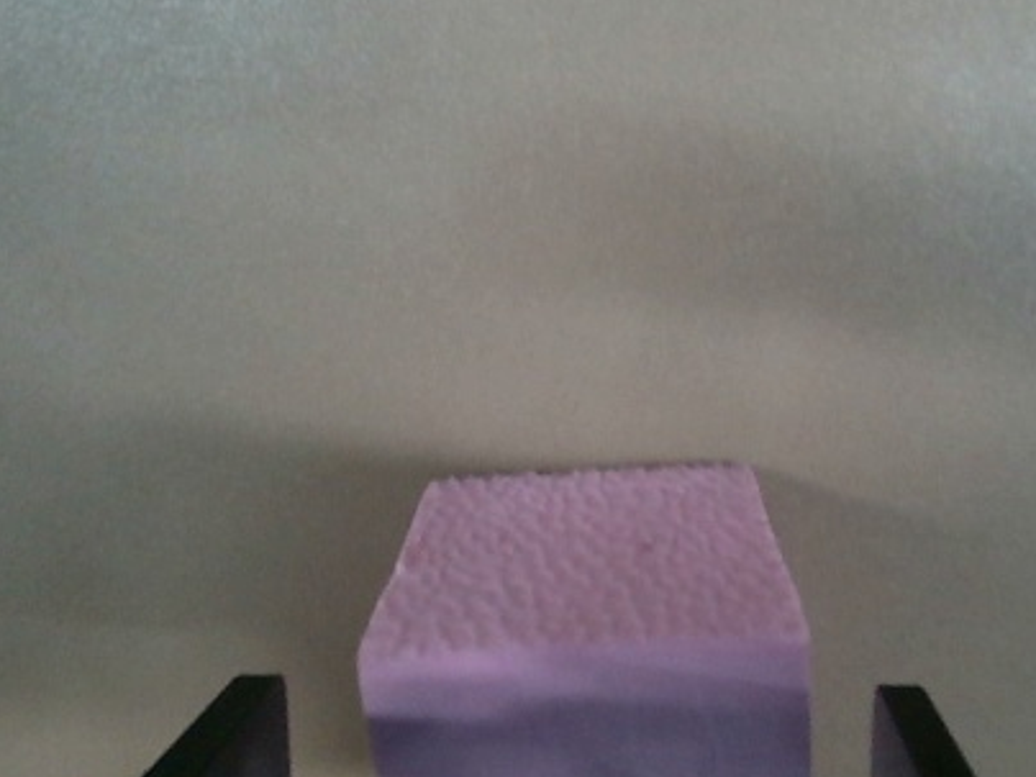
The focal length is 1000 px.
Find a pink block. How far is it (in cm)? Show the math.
Pixel: (580, 662)
Edges: (371, 723), (807, 713)
Size in the image = sqrt((807 - 371)^2 + (723 - 713)^2) = 436 px
Real size: about 5.7 cm
Distance from the camera = focal length * real size / size in the image = 1000 * 5.7 / 436 = 13.1 cm
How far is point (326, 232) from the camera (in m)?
0.172
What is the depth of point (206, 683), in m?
0.195
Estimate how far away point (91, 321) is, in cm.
17.5
